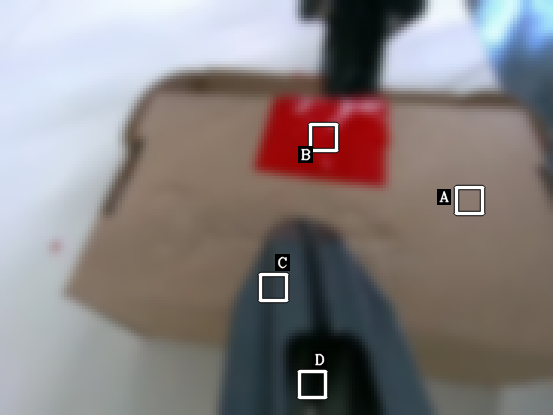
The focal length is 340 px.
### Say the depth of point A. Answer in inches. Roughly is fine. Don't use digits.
Four inches.

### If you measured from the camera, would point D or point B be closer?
Point D.

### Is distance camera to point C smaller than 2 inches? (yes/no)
No.

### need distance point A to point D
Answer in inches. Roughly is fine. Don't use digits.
Three inches.

